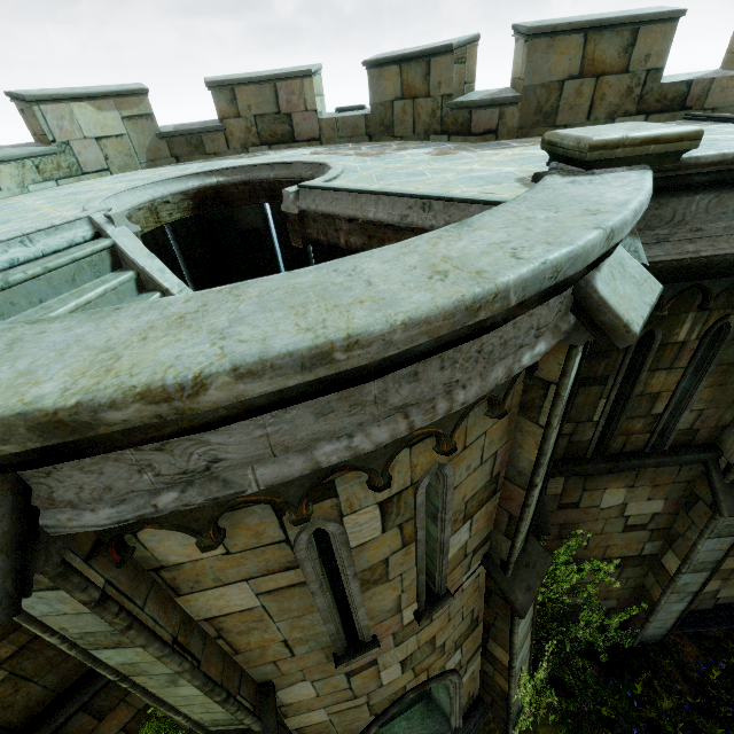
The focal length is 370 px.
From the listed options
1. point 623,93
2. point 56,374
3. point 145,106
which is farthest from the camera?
point 145,106

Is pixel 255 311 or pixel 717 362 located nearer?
pixel 255 311

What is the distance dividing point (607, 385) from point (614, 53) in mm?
5306

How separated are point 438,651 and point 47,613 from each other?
511cm

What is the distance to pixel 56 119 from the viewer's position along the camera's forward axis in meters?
6.94

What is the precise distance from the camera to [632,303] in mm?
2549

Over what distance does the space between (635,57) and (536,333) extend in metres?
6.70

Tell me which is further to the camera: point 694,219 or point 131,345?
point 694,219

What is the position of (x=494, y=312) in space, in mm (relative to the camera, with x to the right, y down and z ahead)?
(600, -255, 1721)

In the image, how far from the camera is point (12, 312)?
3.38 meters

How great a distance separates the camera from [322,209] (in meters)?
4.13

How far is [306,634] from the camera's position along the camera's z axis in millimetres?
3629

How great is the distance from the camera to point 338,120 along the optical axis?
8.39 m

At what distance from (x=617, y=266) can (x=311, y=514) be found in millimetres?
2813

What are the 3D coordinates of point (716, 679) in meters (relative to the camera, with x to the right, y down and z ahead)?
(7.63, 6.83, 8.02)

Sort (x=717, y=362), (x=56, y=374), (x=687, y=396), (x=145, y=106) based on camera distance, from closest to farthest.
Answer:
(x=56, y=374) → (x=717, y=362) → (x=687, y=396) → (x=145, y=106)

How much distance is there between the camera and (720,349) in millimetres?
4914

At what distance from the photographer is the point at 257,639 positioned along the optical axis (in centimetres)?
348

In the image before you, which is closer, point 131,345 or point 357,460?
point 131,345

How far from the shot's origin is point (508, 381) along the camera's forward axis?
2.88 meters

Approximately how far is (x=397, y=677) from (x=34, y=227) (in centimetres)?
694

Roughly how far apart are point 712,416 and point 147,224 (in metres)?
9.57

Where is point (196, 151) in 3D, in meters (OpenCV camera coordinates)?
(-4.02, -5.07, 8.66)
